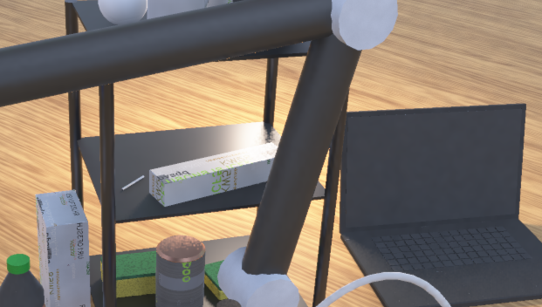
Is it the case that the laptop near (443,208) is closer to the camera than the can near (180,276)? nope
which is nearer, pixel (132,126) or pixel (200,10)
Tell me briefly. Pixel (200,10) is closest.
How do pixel (250,154) and pixel (480,267) compare, which is closer to the camera? Tell me briefly. Pixel (250,154) is the nearer one.
